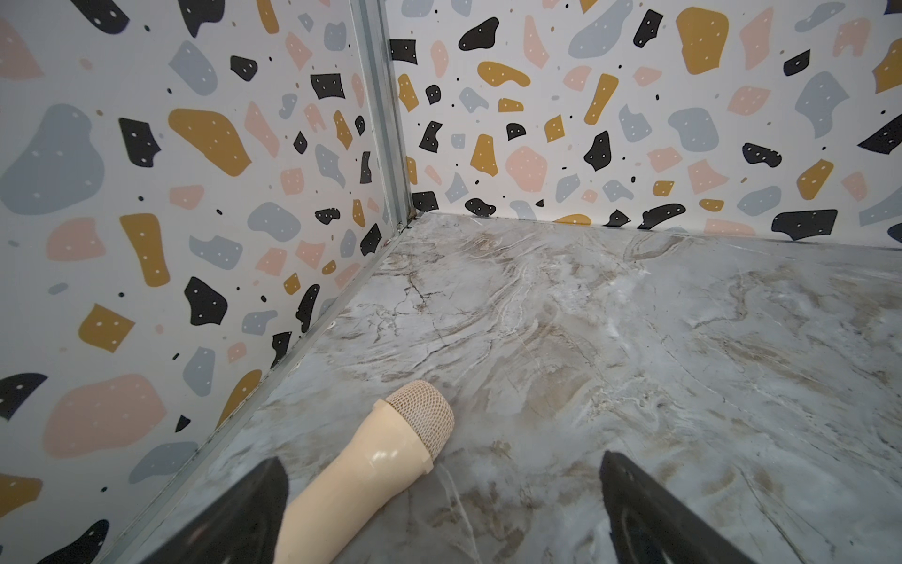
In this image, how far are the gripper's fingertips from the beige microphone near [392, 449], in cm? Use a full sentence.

The beige microphone near [392, 449] is located 8.5 cm from the end effector's fingertips.

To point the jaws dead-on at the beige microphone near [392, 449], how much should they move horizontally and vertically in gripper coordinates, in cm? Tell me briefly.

Go 2.9 cm left and 5.9 cm down.

